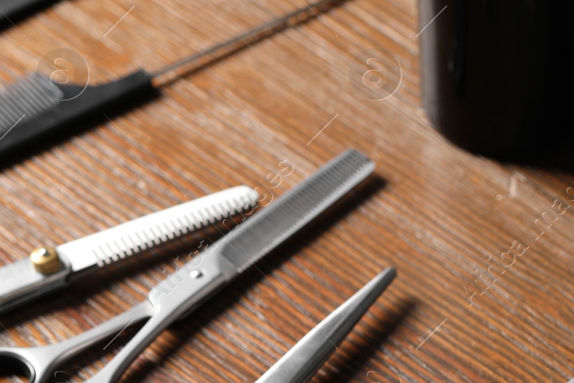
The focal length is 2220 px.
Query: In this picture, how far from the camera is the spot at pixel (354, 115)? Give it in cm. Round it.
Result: I'd estimate 73 centimeters.
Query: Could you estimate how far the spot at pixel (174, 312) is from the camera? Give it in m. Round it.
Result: The spot at pixel (174, 312) sits about 0.66 meters away.
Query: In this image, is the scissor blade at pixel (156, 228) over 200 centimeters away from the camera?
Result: No.
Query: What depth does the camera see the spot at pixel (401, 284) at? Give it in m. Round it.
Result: Roughly 0.68 meters.
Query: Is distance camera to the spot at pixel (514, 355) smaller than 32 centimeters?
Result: No.
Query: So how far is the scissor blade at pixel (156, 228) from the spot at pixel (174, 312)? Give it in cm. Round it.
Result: The distance is about 4 centimeters.
